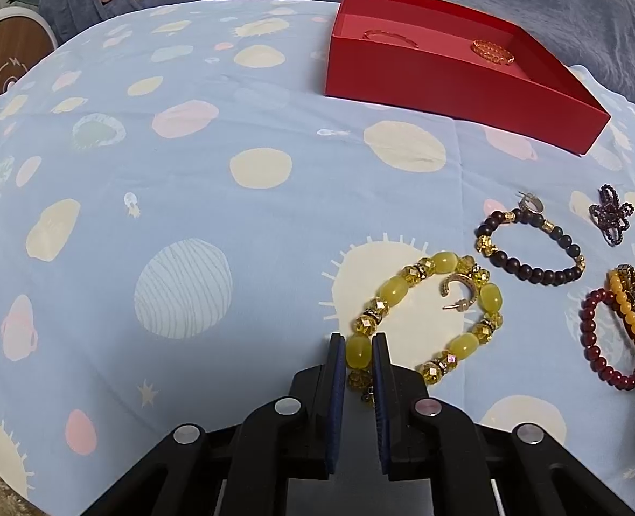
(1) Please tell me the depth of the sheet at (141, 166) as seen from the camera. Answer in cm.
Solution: 17.8 cm.
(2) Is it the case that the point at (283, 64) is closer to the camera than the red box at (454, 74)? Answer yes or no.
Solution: No.
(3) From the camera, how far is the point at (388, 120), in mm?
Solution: 211 mm.
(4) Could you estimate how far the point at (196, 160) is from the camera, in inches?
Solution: 7.1 in.
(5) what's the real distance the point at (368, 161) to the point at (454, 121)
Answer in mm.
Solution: 93 mm.
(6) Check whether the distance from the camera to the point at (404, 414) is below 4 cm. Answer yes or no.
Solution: No.
